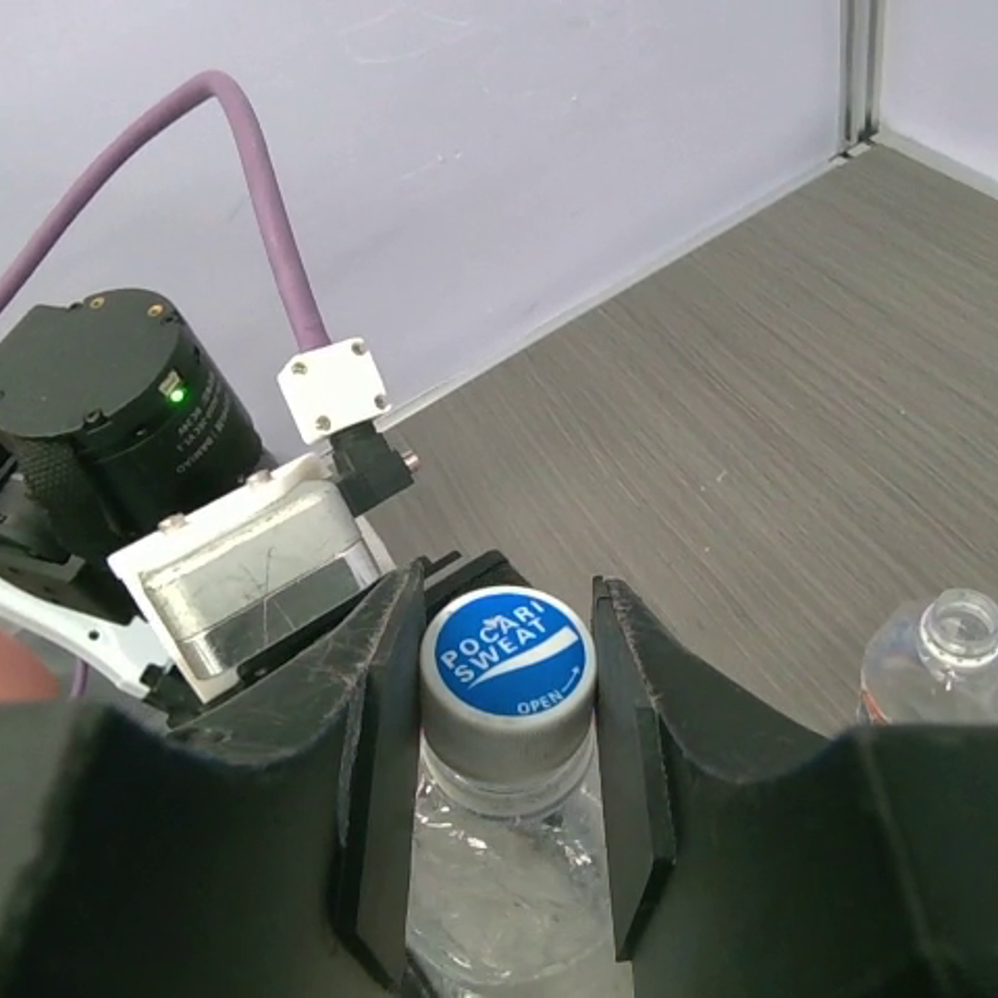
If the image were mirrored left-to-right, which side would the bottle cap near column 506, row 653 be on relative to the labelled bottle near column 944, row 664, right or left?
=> Right.
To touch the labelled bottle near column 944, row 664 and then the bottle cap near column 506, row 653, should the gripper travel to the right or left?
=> Left.
